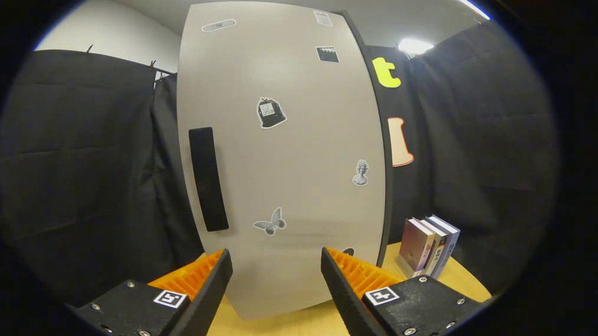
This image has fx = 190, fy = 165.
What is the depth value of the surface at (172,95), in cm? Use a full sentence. In this image, the depth of the surface at (172,95) is roughly 92.9 centimetres.
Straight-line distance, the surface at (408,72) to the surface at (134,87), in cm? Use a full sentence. Between the surface at (408,72) and the surface at (134,87), the distance is 178.3 centimetres.
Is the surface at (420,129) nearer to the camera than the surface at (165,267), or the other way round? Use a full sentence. Between the surface at (165,267) and the surface at (420,129), the one more in the foreground is the surface at (165,267).
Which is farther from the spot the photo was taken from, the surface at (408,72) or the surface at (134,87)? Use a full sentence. Of the surface at (408,72) and the surface at (134,87), the camera is farther from the surface at (408,72).
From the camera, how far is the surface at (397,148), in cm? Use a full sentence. The surface at (397,148) lies at roughly 98.3 centimetres from the camera.
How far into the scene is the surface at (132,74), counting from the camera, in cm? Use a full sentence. The estimated depth of the surface at (132,74) from the camera is 70.5 centimetres.
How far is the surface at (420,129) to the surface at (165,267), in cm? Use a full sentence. The surface at (420,129) and the surface at (165,267) sit about 174.4 centimetres from each other.
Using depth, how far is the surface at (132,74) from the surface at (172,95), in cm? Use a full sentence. In the real scene, the surface at (132,74) and the surface at (172,95) are separated by 35.5 centimetres, point to point.
